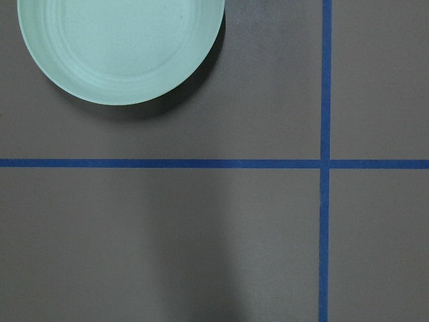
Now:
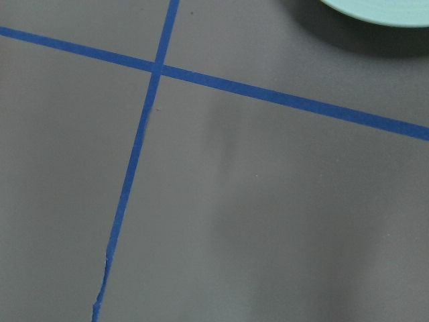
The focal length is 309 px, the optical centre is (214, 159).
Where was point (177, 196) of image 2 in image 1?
[31, 257]
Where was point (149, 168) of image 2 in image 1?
[3, 242]
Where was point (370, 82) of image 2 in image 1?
[138, 137]
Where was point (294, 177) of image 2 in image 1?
[110, 216]
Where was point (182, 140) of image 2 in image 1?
[22, 212]
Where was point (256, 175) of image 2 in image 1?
[84, 222]
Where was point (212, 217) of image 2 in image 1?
[62, 264]
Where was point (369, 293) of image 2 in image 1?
[183, 281]
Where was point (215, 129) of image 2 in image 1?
[44, 197]
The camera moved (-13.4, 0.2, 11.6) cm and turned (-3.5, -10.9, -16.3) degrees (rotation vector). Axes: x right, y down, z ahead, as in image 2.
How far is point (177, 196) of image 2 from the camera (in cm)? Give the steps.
Match in image 1: (31, 257)
Lens distortion: small
With the camera's turn undone = (31, 257) rotated by (3.5, 10.9, 16.3) degrees = (89, 187)
Parallax in x = 89 − 177 = -88 px
Pixels from centre = 89 − 214 = -125 px
Depth = (focal length × move right − pixels from centre × move ahead) ÷ parallax = (309 × (-13.4) − (-125) × 11.6) ÷ (-88) = (-4140.6 − (-1450)) ÷ (-88) = -2690.6 ÷ (-88) = 30.6 cm
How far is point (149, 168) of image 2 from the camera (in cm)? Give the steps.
Match in image 1: (3, 242)
Lens distortion: small
With the camera's turn undone = (3, 242) rotated by (3.5, 10.9, 16.3) degrees = (71, 167)
Parallax in x = 71 − 149 = -78 px
Pixels from centre = 71 − 214 = -143 px
Depth = (focal length × move right − pixels from centre × move ahead) ÷ parallax = (309 × (-13.4) − (-143) × 11.6) ÷ (-78) = (-4140.6 − (-1658.8)) ÷ (-78) = -2481.8 ÷ (-78) = 31.8 cm
